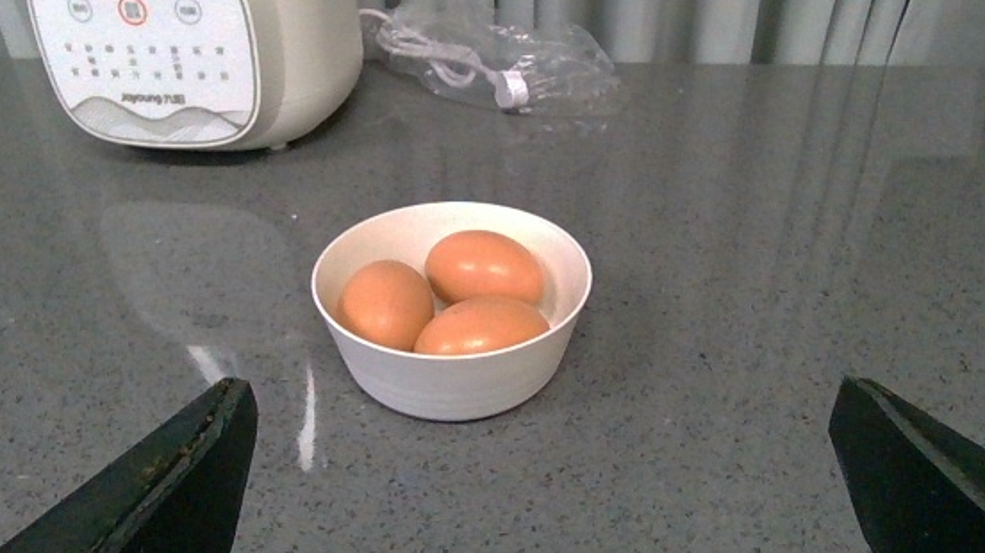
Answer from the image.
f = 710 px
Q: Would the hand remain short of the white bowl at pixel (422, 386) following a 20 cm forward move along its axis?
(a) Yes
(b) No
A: b
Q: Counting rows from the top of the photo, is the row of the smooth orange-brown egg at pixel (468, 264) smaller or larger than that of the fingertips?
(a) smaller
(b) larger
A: a
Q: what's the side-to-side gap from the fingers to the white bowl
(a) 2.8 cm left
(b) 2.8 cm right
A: a
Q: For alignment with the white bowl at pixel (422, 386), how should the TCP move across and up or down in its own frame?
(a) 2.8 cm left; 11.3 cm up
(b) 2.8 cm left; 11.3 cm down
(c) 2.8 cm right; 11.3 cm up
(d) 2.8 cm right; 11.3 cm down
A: b
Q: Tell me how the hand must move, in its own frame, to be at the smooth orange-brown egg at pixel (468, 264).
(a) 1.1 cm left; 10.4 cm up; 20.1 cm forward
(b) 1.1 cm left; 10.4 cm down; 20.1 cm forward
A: b
